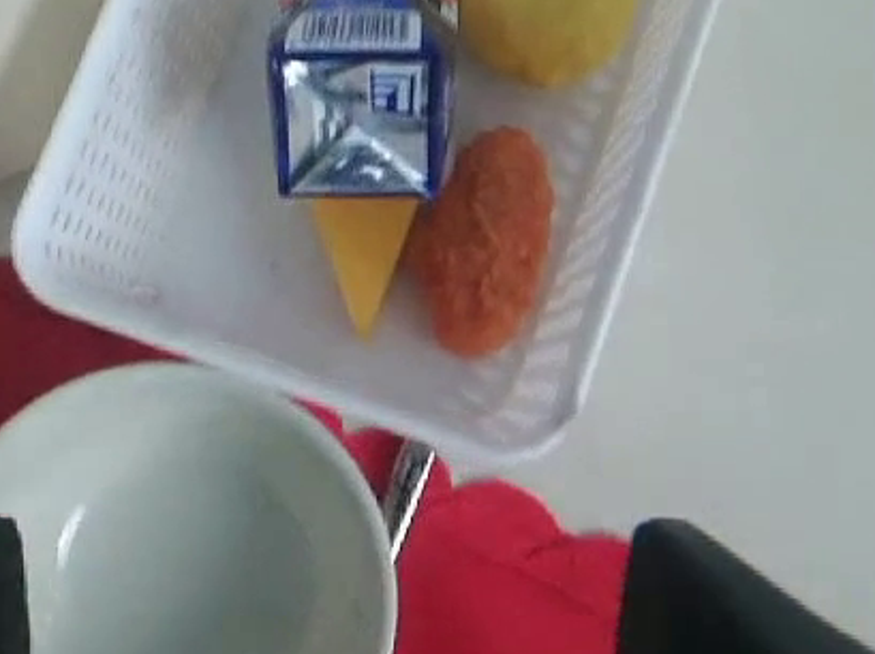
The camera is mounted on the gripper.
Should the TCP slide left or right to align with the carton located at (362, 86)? right
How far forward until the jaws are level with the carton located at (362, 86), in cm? 17.1
